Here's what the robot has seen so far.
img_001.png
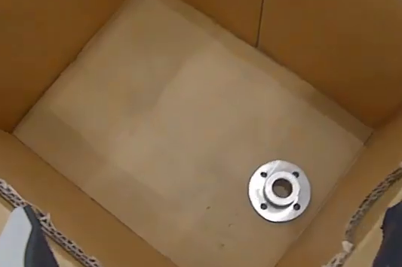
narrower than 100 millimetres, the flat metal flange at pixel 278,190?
Yep.
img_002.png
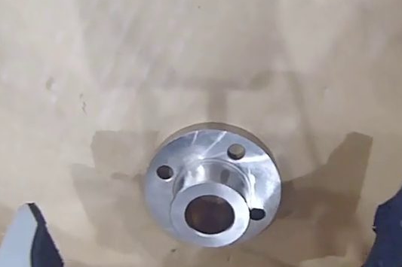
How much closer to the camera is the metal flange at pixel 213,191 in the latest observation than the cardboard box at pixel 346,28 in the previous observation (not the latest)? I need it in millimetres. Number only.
115
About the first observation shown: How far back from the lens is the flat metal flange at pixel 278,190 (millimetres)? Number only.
340
